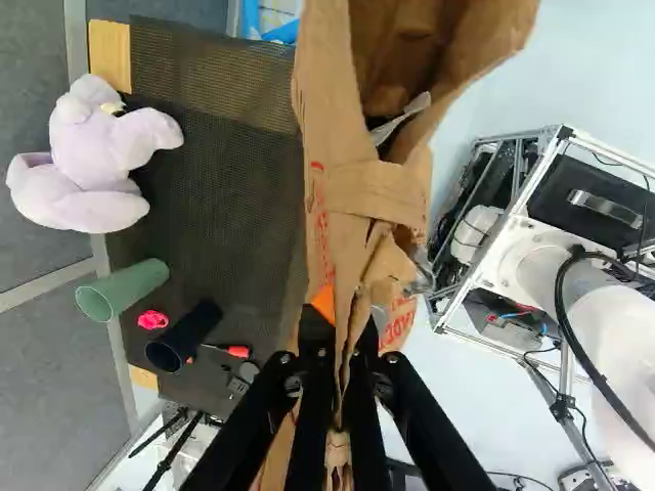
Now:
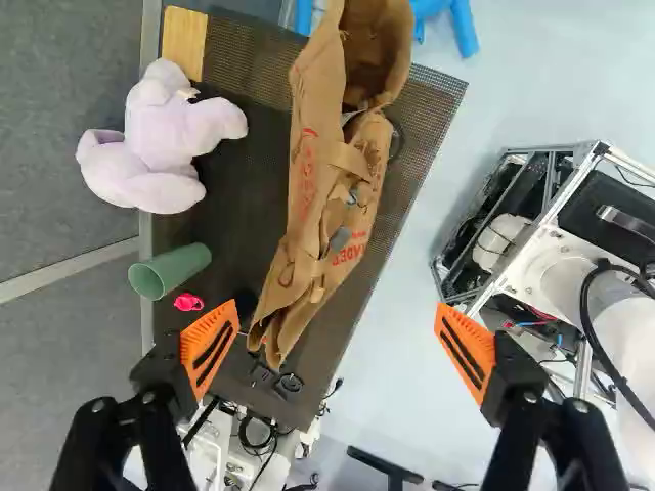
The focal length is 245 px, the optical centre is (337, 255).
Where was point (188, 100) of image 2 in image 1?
[114, 114]
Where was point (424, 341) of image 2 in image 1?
[411, 334]
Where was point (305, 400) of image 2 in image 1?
hidden
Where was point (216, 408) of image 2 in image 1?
[201, 423]
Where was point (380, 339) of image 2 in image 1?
hidden
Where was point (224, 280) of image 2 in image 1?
[184, 295]
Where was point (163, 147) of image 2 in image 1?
[91, 165]
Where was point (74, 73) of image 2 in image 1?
out of view
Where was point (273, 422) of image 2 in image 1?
hidden
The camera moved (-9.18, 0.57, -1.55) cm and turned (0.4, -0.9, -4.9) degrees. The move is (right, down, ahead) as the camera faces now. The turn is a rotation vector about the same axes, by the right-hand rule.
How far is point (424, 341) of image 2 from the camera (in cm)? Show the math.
Same point in image 1: (411, 334)
Lens distortion: small
Corrected for the turn = (411, 334) rotated by (-0.4, 0.9, 4.9) degrees = (408, 343)
Shift in x = 408 - 424 = -16 px
Pixels from centre = 408 - 337 = 71 px
Depth = (focal length * move right - pixels from centre * move ahead) / shift = (245 * (-9.18) - 71 * (-1.55)) / (-16) = (-2249.1 - (-110.05)) / (-16) = -2139.05 / (-16) = 133.7 cm
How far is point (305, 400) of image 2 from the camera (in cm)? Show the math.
Same point in image 1: hidden, so can't triangulate
Depth by eye ≈ 80.8 cm
